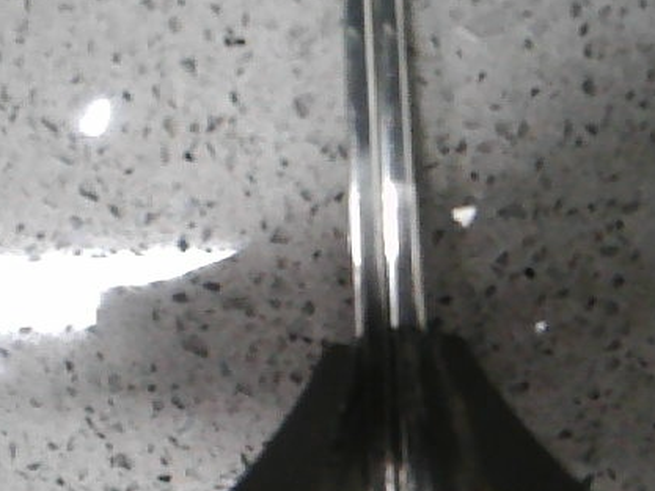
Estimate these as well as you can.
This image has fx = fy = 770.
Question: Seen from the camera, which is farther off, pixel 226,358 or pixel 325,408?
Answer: pixel 226,358

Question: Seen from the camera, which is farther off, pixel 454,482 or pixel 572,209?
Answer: pixel 572,209

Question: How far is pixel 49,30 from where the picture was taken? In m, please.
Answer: approx. 0.12 meters

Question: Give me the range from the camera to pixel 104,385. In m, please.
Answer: approx. 0.13 meters

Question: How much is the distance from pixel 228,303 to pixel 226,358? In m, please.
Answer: approx. 0.01 meters

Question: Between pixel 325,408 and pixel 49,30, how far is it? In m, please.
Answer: approx. 0.07 meters

